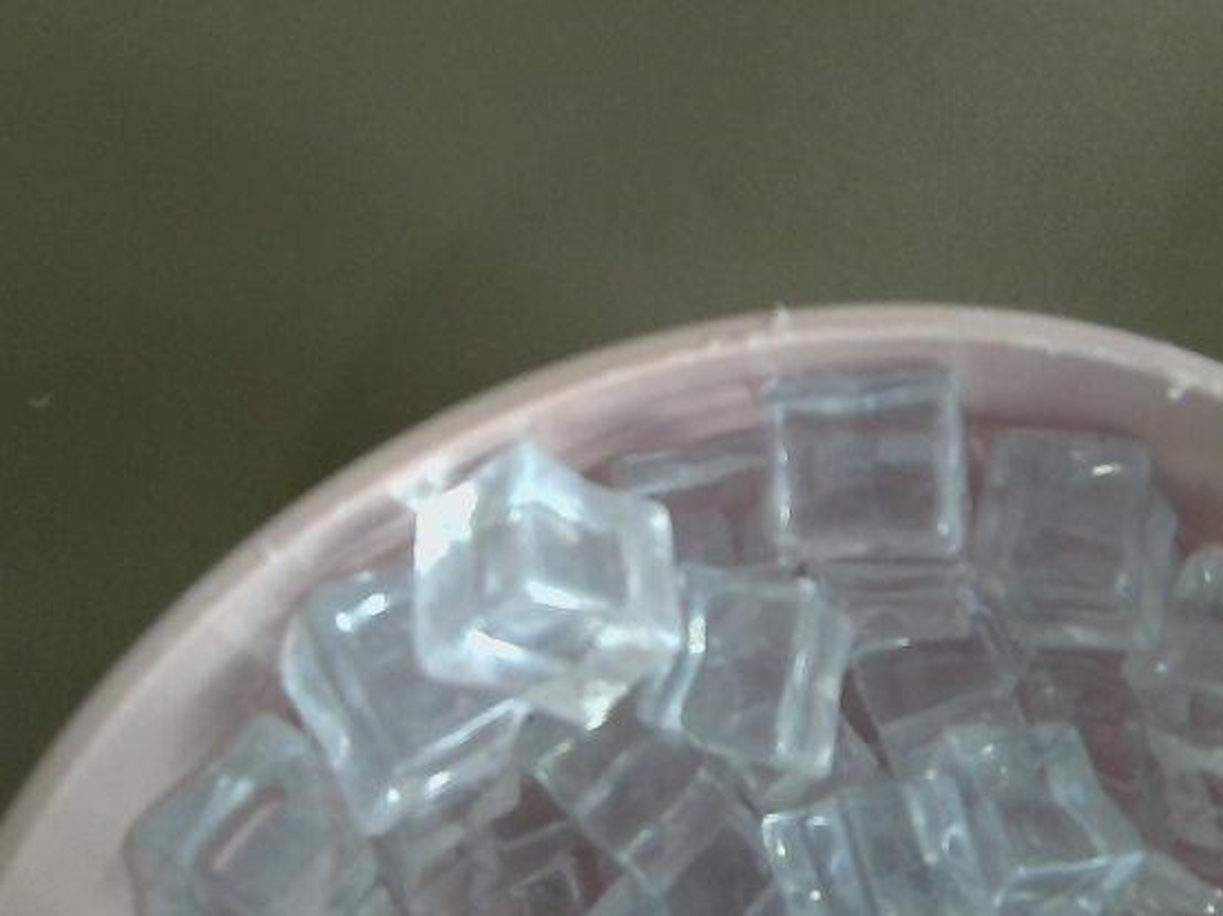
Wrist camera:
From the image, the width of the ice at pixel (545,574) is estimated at 0.032 m.
